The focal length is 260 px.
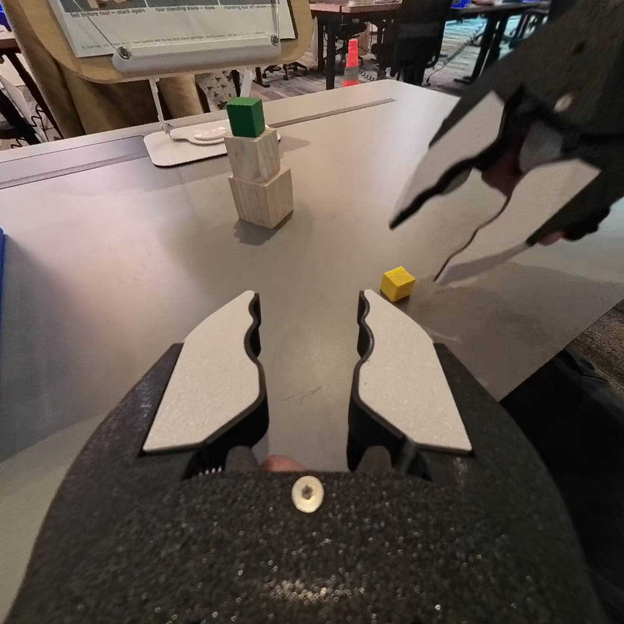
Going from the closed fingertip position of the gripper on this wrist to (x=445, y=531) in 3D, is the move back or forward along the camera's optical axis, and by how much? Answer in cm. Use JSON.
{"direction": "back", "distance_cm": 9.9}

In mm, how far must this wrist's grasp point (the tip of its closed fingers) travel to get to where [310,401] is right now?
82

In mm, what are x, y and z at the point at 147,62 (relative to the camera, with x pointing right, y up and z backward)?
(-198, 301, -315)

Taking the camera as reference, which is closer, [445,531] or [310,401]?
[445,531]

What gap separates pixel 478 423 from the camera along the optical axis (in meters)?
0.066

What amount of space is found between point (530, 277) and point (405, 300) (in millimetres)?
128

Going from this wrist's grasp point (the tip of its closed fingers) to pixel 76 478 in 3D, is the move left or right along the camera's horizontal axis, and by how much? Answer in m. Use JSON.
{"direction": "left", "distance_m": 0.048}

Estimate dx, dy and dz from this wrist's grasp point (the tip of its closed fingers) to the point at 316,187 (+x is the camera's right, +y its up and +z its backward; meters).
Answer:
(0.008, 0.166, -0.227)

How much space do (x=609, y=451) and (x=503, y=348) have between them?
0.598 feet

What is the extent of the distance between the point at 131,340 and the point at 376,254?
241 millimetres

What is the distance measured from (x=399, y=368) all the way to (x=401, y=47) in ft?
10.787

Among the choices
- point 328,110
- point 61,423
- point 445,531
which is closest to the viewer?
point 445,531

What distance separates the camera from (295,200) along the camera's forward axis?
351 mm

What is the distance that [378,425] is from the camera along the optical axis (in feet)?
0.218

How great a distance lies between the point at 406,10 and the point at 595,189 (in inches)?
122.39

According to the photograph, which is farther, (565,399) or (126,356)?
(565,399)

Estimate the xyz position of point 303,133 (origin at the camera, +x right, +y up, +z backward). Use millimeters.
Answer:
(-16, 344, -504)

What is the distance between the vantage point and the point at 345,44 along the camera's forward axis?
406.5 centimetres

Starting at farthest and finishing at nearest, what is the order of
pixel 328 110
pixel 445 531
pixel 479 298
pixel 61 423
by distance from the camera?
pixel 328 110, pixel 479 298, pixel 61 423, pixel 445 531

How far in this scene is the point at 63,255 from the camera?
28.7 cm

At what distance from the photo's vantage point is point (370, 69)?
3.907 metres

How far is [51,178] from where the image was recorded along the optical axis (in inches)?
15.92

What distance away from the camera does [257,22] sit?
35.8 centimetres

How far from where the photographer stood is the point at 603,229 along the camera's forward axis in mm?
295

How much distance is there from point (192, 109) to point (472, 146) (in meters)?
1.603

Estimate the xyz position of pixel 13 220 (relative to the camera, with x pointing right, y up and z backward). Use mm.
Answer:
(-381, 117, -334)

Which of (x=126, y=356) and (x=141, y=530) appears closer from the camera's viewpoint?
(x=141, y=530)
